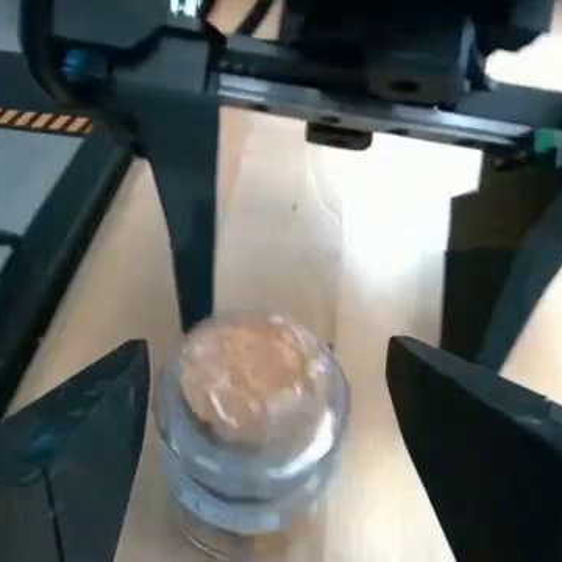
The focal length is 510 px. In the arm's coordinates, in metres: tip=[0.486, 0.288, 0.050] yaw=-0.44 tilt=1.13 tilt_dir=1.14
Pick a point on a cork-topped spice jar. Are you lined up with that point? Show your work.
Cork-topped spice jar: pixel (248, 409)
Spot straight below the gripper: (264, 365)
Offset right in the picture ≈ -0.005 m
Offset up in the picture ≈ -0.018 m
Picture right, in the arm's axes = (cos(yaw), sin(yaw)) = (cos(-0.44), sin(-0.44)) = (0.905, -0.426)
Picture up, in the arm's axes = (-sin(yaw), cos(yaw)) = (0.426, 0.905)
Move = offset right · picture right + offset up · picture up = -0.005 · (0.905, -0.426) + (-0.018) · (0.426, 0.905) = (-0.012, -0.014) m
Goal = tip + move = (0.486, 0.288) + (-0.012, -0.014) = (0.474, 0.274) m
Length of the move = √((-0.012)² + (-0.014)²) = 0.018 m
Lined up (within 0.02 m)? 0.018 < 0.02, so yes
